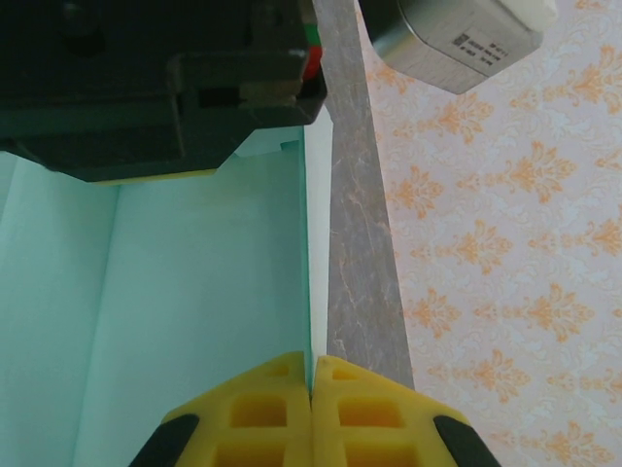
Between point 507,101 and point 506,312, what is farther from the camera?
point 506,312

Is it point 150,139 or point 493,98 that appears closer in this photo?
point 150,139

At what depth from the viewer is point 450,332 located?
43.8cm

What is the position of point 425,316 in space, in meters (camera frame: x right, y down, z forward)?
(0.131, 0.102, 0.450)

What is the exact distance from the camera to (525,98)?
1.217 ft

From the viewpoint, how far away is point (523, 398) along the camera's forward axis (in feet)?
1.331

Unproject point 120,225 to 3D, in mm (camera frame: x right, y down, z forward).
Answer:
(-81, -2, 159)

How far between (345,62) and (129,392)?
14.38 inches

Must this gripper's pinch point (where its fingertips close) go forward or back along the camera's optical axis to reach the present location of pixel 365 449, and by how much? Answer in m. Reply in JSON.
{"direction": "back", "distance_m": 0.035}

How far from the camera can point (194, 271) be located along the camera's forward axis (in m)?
0.145

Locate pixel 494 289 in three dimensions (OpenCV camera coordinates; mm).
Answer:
(194, 64, 408)

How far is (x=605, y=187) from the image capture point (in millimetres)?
347

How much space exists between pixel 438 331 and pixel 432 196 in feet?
0.519

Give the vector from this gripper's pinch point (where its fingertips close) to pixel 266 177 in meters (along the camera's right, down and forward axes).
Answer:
(-0.019, -0.055, 0.050)

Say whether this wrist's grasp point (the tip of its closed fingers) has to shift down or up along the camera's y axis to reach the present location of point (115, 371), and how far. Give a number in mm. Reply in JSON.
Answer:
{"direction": "down", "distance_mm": 19}

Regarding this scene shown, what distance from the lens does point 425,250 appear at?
1.446 feet

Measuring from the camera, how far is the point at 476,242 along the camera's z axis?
16.19 inches

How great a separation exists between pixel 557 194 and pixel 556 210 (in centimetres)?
1.6

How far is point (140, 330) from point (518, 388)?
16.12 inches

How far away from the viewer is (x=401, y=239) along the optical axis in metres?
0.453

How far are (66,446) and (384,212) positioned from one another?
36.2 centimetres

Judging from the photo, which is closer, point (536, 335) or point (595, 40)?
point (595, 40)

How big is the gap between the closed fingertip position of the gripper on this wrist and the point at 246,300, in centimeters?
5.1

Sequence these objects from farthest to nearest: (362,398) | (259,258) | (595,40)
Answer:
(595,40), (259,258), (362,398)

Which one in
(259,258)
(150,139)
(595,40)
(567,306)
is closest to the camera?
(150,139)

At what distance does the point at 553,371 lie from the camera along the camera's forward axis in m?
0.388

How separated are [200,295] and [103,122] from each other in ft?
0.344
